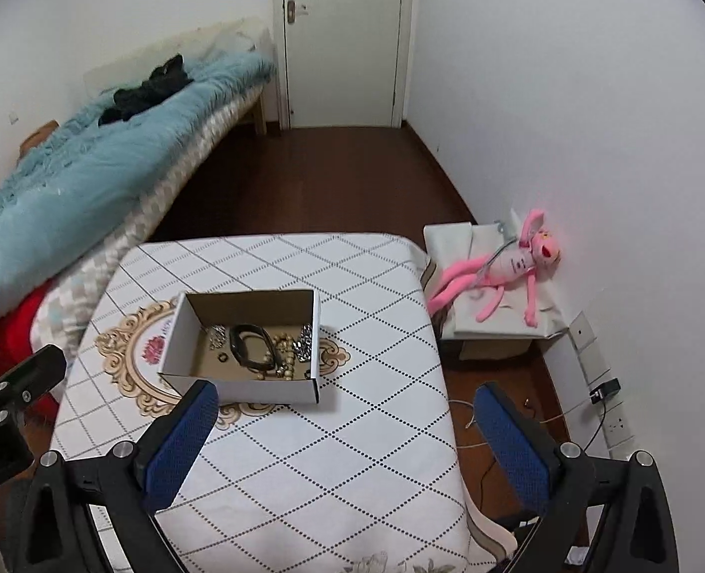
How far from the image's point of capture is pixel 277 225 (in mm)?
1294

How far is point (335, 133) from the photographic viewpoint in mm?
2059

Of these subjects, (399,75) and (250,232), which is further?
(399,75)

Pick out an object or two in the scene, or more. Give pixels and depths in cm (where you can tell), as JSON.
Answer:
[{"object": "blue duvet", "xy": [72, 180]}, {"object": "black bracelet", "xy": [247, 346]}, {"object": "patterned white cloth", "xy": [307, 456], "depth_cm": 30.2}, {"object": "open white cardboard box", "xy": [242, 388], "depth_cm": 30.4}, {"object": "pink plush toy", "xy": [508, 268], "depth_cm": 78.2}, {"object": "beige bead bracelet", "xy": [285, 356]}]

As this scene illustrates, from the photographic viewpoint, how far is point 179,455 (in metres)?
0.071

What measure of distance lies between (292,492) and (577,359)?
29.41 inches

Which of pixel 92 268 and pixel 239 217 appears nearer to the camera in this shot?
pixel 92 268

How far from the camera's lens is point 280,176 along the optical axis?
158.7 centimetres

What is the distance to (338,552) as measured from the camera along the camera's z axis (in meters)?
0.227

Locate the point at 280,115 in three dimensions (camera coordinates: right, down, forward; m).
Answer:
(-0.534, -1.291, 2.031)

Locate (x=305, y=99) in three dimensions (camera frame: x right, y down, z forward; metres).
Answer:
(-0.333, -1.380, 1.956)

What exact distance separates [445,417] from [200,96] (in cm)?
133.6

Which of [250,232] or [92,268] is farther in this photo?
[250,232]

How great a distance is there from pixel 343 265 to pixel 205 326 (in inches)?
9.31

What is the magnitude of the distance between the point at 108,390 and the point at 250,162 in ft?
5.560

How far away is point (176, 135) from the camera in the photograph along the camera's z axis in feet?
2.433

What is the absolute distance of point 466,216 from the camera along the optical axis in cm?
132.2

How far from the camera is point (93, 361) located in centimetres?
34.7
